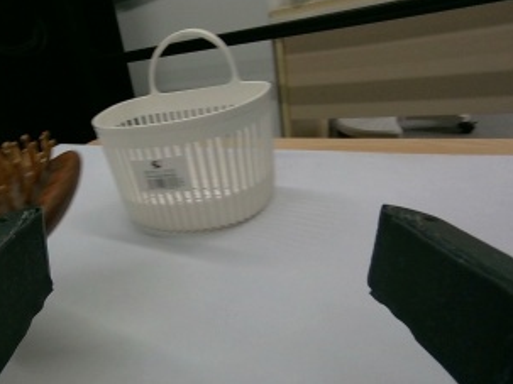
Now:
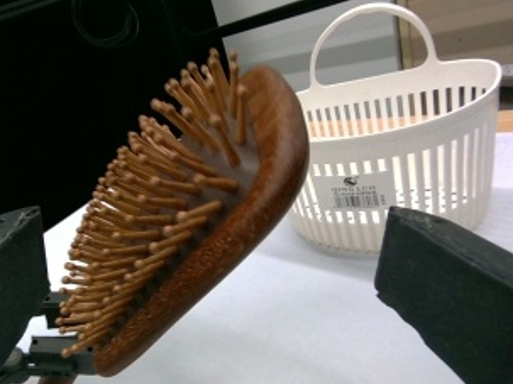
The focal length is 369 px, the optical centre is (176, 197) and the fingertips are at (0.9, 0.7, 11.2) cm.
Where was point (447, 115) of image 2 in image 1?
[220, 112]
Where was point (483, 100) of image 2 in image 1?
[249, 104]
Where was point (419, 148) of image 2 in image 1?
[202, 137]
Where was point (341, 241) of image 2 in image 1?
[157, 221]
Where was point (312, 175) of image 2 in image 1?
[129, 159]
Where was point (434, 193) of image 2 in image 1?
[220, 179]
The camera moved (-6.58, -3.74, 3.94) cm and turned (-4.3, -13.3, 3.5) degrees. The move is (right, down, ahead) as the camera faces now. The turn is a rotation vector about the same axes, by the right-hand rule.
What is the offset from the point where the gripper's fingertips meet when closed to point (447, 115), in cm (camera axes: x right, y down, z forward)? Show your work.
In image 1: (220, 112)
Lens distortion: small
Corrected for the turn = (220, 112) rotated by (4.3, 13.3, -3.5) degrees = (306, 71)
Disparity in x = 306 − 447 = -141 px
Pixels from centre = 306 − 176 = 130 px
Depth = (focal length × move right − pixels from centre × move ahead) ÷ disparity = (369 × (-6.58) − 130 × 3.94) ÷ (-141) = (-2428.02 − 512.2) ÷ (-141) = -2940.22 ÷ (-141) = 20.9 cm
Right of the camera ≈ 15.5 cm
Down from the camera ≈ -4.7 cm
Offset = (right, down, depth) − fingertips = (15.5, -4.7, 20.9) − (0.9, 0.7, 11.2) = (14.6, -5.4, 9.7) cm
Would the fingertips close on that exact spot? no
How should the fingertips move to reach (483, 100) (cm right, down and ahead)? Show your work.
In image 1: (249, 104)
Lens distortion: small
Corrected for the turn = (249, 104) rotated by (4.3, 13.3, -3.5) degrees = (340, 58)
Disparity in x = 340 − 483 = -143 px
Pixels from centre = 340 − 176 = 164 px
Depth = (focal length × move right − pixels from centre × move ahead) ÷ disparity = (369 × (-6.58) − 164 × 3.94) ÷ (-143) = (-2428.02 − 646.16) ÷ (-143) = -3074.18 ÷ (-143) = 21.5 cm
Right of the camera ≈ 18.1 cm
Down from the camera ≈ -5.7 cm
Offset = (right, down, depth) − fingertips = (18.1, -5.7, 21.5) − (0.9, 0.7, 11.2) = (17.2, -6.4, 10.3) cm
Would the fingertips close on that exact spot? no
